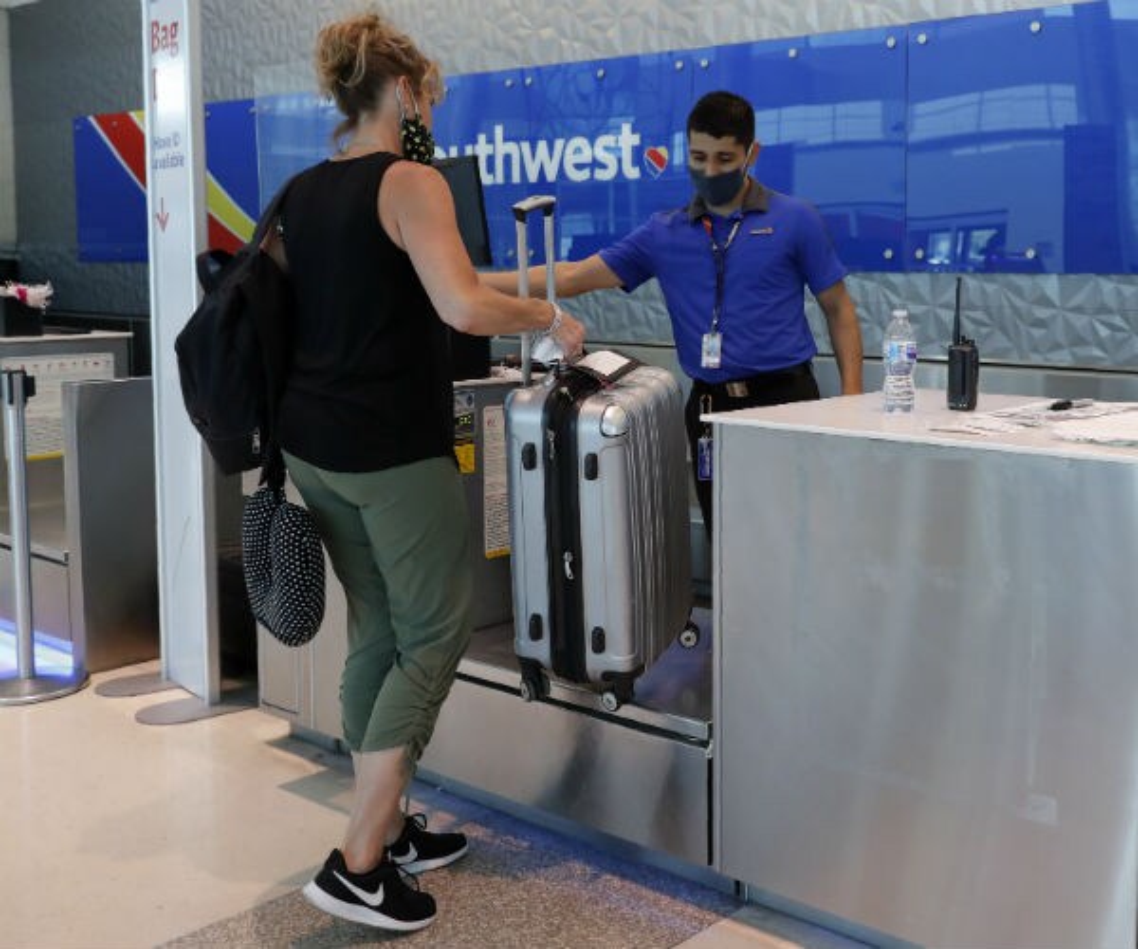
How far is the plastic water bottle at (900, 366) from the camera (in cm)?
273.2
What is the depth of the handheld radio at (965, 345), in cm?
275.4
